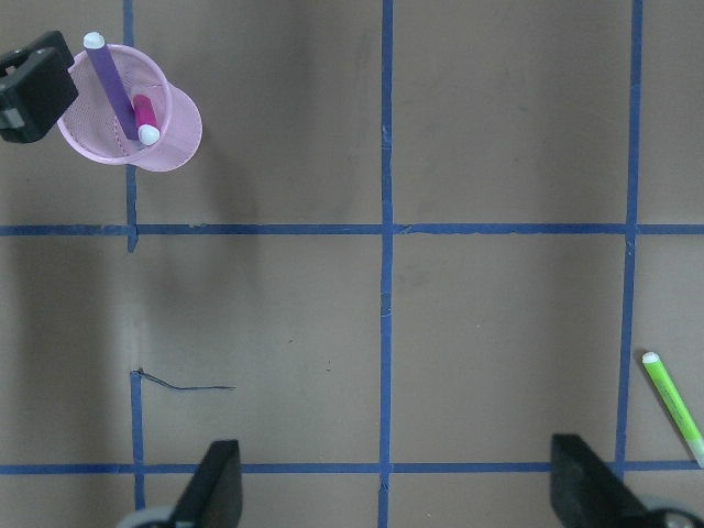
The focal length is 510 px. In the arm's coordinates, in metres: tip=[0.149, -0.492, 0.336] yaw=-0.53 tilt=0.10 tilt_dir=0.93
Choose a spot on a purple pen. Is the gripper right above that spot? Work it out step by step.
Purple pen: at (94, 43)
Spot straight below the gripper: (364, 318)
Offset right in the picture ~ -0.175 m
Offset up in the picture ~ 0.202 m
Picture right, in the arm's axes = (cos(yaw), sin(yaw)) = (cos(-0.53), sin(-0.53)) = (0.863, -0.506)
Picture up, in the arm's axes = (-sin(yaw), cos(yaw)) = (0.506, 0.863)
Move = offset right * picture right + offset up * picture up = -0.175 * (0.863, -0.506) + 0.202 * (0.506, 0.863) = (-0.049, 0.263) m
Target = tip + move = (0.149, -0.492) + (-0.049, 0.263) = (0.100, -0.229) m
Length of the move = sqrt((-0.049)**2 + 0.263**2) = 0.268 m
Lined up (within 0.02 m)? 0.268 >= 0.02, so no
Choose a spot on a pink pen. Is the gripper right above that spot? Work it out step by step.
Pink pen: at (147, 127)
Spot straight below the gripper: (364, 318)
Offset right in the picture ~ -0.167 m
Offset up in the picture ~ 0.164 m
Picture right, in the arm's axes = (cos(yaw), sin(yaw)) = (cos(-0.53), sin(-0.53)) = (0.863, -0.506)
Picture up, in the arm's axes = (-sin(yaw), cos(yaw)) = (0.506, 0.863)
Move = offset right * picture right + offset up * picture up = -0.167 * (0.863, -0.506) + 0.164 * (0.506, 0.863) = (-0.061, 0.226) m
Target = tip + move = (0.149, -0.492) + (-0.061, 0.226) = (0.088, -0.266) m
Length of the move = sqrt((-0.061)**2 + 0.226**2) = 0.234 m
Lined up (within 0.02 m)? 0.234 >= 0.02, so no
